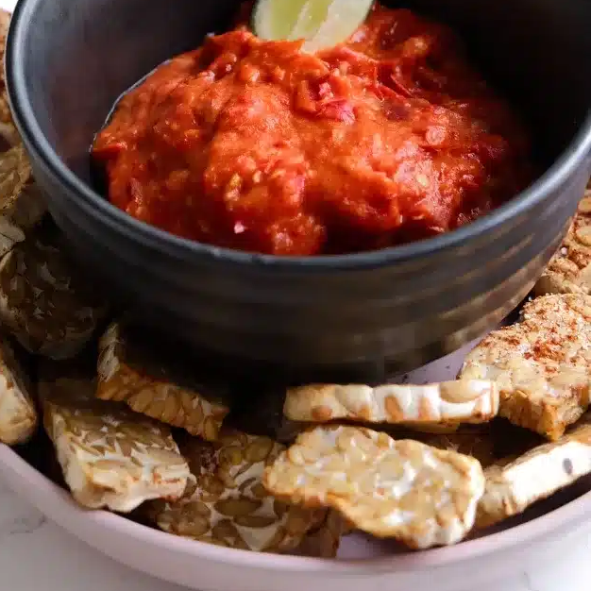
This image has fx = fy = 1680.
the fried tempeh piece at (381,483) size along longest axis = 4 centimetres
